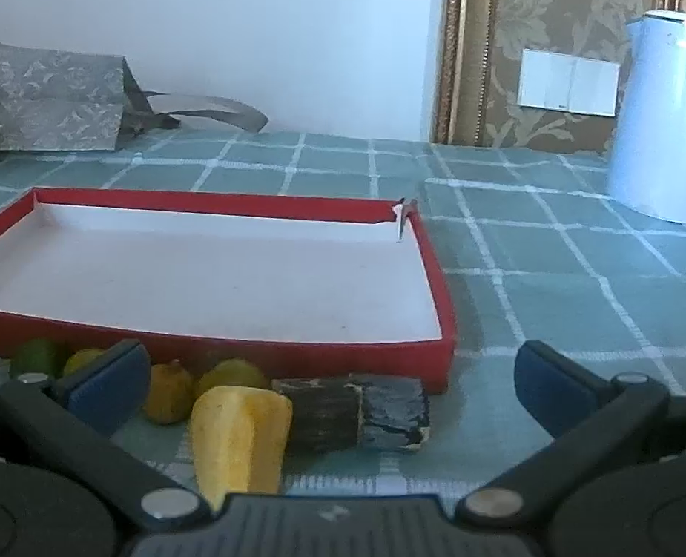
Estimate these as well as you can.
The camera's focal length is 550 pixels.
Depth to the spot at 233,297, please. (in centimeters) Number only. 36.2
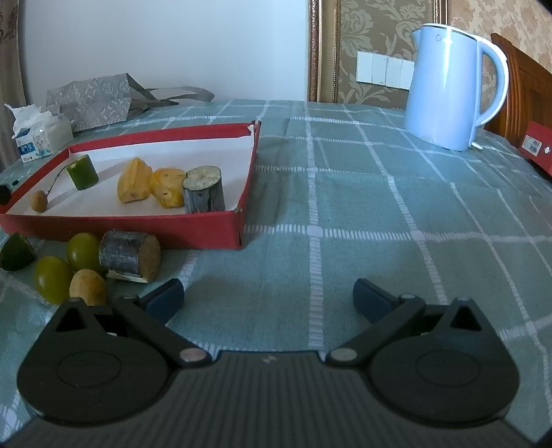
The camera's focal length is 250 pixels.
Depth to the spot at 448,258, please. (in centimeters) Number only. 17.1
